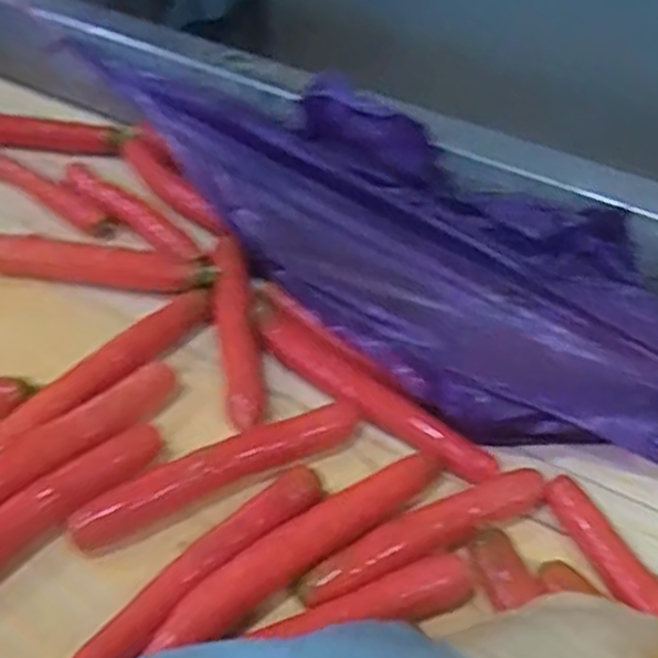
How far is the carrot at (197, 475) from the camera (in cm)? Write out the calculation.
Opposite edges: (70, 534), (356, 410)
Actual span ~ 23.9 cm
Apparent span = sqrt((356 - 70)**2 + (534 - 410)**2) = 312 px
Focal length ~ 800 px
Distance from the camera = focal length * actual span / apparent span = 800 * 23.9 / 312 = 61.3 cm
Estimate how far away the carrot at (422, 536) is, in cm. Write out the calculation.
Opposite edges: (302, 586), (543, 480)
Actual span ~ 19.0 cm
Apparent span = sqrt((543 - 302)**2 + (586 - 480)**2) = 263 px
Distance from the camera = focal length * actual span / apparent span = 800 * 19.0 / 263 = 57.8 cm
